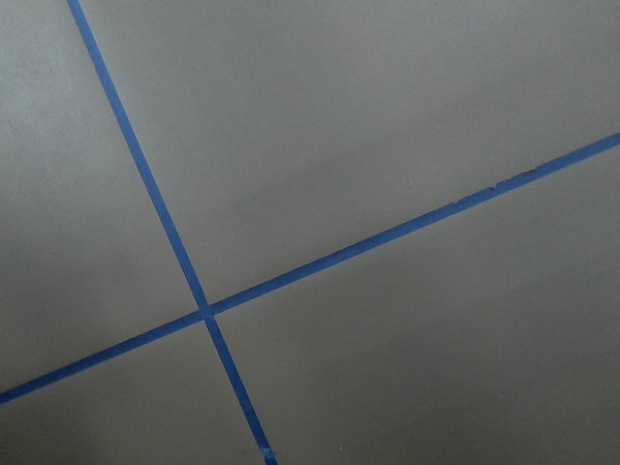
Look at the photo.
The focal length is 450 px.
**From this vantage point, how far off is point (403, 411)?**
roughly 387 millimeters

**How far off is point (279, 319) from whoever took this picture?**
roughly 396 millimeters

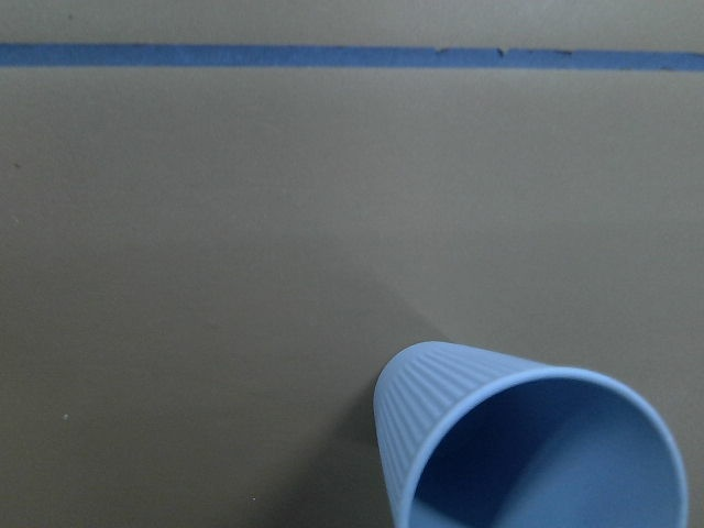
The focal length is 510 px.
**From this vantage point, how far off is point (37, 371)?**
roughly 220 millimeters

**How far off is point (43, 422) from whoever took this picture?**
roughly 221 millimeters

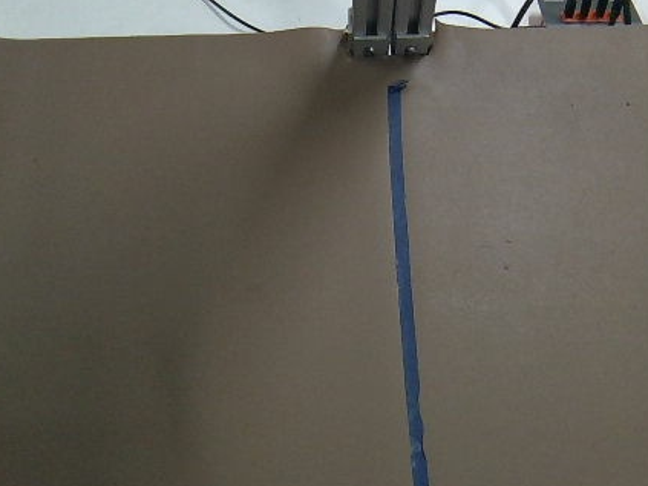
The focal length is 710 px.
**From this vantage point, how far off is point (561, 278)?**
roughly 503 millimeters

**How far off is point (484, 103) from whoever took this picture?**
roughly 566 millimeters

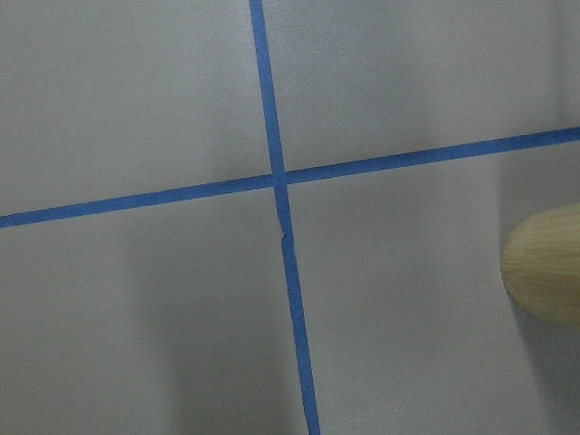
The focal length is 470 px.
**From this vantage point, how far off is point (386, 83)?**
roughly 360 millimeters

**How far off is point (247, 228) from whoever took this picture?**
roughly 365 millimeters

